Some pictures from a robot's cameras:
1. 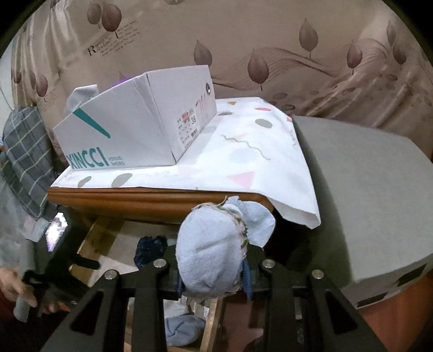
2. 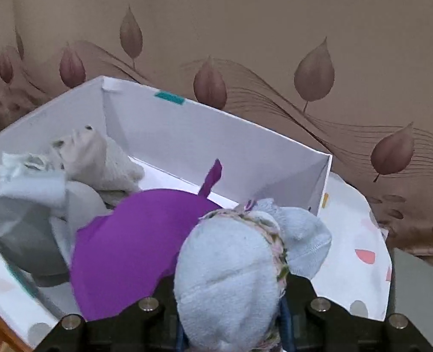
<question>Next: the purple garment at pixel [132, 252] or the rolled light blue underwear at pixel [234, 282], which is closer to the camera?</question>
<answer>the rolled light blue underwear</answer>
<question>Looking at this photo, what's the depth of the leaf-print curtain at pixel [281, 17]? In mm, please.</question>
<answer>roughly 274 mm</answer>
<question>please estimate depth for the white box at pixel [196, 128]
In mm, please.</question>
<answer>roughly 289 mm</answer>
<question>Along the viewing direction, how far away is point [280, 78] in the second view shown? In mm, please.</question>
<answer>roughly 337 mm</answer>
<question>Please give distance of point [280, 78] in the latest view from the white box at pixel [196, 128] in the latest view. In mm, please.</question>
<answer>roughly 145 mm</answer>
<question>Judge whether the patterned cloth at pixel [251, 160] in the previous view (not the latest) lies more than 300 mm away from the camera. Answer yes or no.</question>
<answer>no</answer>
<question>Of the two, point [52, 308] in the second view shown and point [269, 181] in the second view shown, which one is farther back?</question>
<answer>point [269, 181] in the second view shown</answer>
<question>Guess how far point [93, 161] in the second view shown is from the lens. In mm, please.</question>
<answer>roughly 234 mm</answer>
